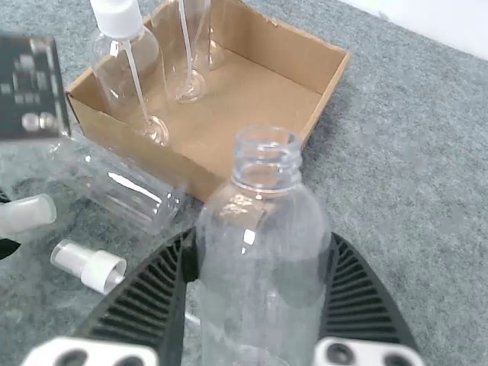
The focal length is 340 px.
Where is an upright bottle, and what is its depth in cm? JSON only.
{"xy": [263, 229], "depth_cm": 12.0}
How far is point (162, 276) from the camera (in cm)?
10.5
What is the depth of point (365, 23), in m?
0.403
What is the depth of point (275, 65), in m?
0.333
